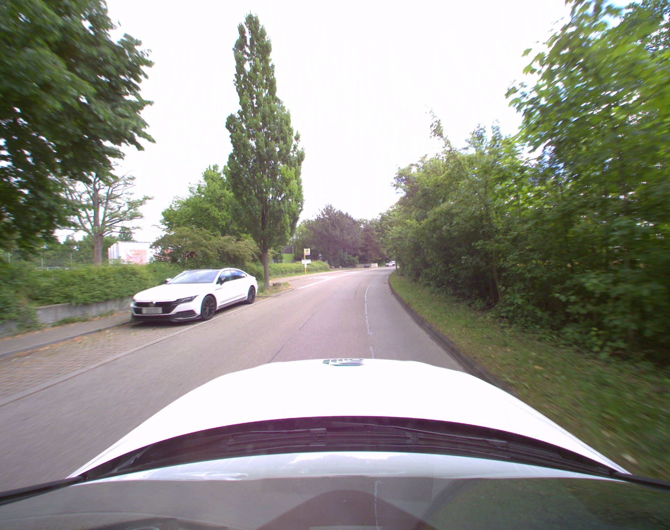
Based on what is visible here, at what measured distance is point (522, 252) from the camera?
5.70 m

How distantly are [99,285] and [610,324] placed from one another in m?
11.9

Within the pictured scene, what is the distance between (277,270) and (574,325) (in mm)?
26682

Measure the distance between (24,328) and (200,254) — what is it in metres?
7.32

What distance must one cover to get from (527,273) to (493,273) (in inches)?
105

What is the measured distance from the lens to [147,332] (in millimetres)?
5683

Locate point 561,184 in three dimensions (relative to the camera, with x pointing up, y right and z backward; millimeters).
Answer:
(1346, 3853, -4352)

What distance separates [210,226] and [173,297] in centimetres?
2021

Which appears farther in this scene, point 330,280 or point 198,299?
point 330,280

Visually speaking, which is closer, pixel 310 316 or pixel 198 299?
pixel 198 299

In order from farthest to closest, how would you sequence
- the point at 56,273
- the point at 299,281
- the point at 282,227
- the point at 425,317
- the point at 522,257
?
the point at 299,281 > the point at 282,227 > the point at 56,273 > the point at 425,317 > the point at 522,257

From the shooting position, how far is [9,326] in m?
5.38

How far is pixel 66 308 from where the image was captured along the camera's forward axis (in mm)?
6435

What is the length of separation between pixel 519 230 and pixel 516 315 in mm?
2435

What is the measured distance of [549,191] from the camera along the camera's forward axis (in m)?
5.55

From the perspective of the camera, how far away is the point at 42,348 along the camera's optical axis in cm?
470

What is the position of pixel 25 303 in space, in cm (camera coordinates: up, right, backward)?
(-90, -711, -567)

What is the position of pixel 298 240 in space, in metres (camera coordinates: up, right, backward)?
(6.88, -12.39, -74.70)

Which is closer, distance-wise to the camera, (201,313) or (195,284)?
(201,313)

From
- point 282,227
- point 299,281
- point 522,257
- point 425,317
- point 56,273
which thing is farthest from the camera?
point 299,281

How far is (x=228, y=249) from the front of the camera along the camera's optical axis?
1569 cm

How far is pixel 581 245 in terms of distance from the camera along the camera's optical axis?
3.81 meters

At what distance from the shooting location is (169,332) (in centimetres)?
563
